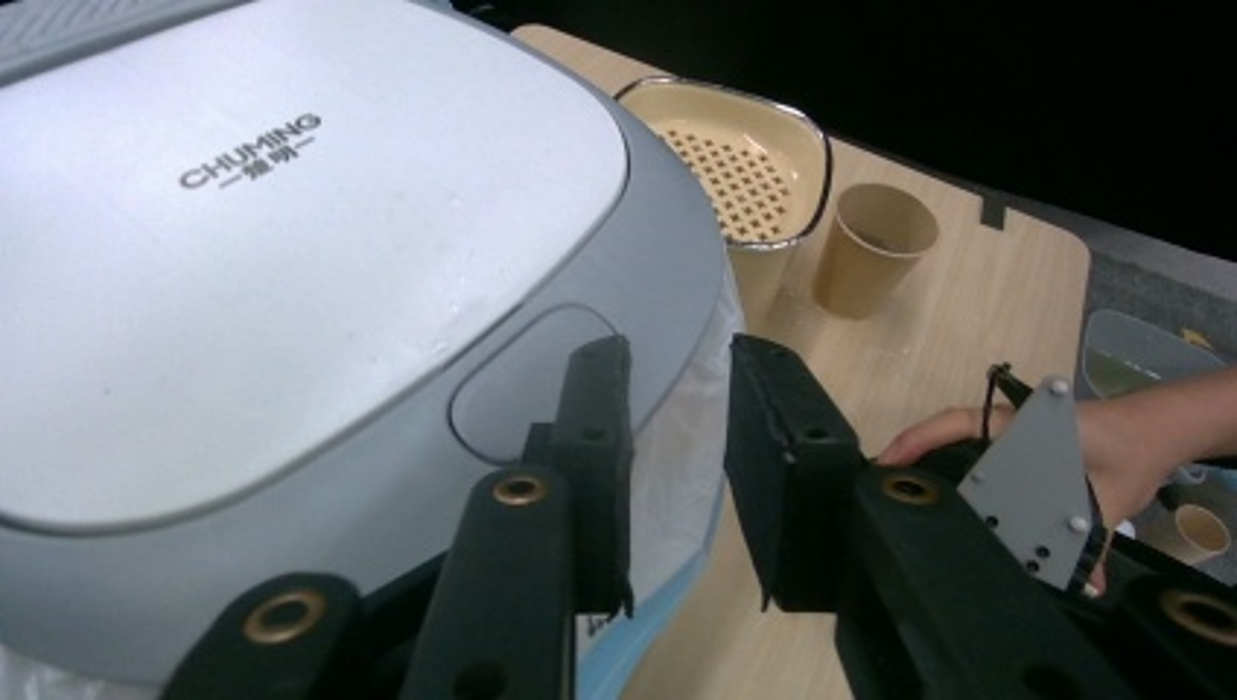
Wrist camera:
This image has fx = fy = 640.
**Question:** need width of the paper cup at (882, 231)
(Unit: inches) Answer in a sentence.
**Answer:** The width across the paper cup at (882, 231) works out to 2.2 inches.

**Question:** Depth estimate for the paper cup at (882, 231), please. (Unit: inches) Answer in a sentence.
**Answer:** The paper cup at (882, 231) lies at roughly 18.2 inches from the camera.

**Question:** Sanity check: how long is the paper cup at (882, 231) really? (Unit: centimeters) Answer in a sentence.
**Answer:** The length of the paper cup at (882, 231) is about 9.5 centimeters.

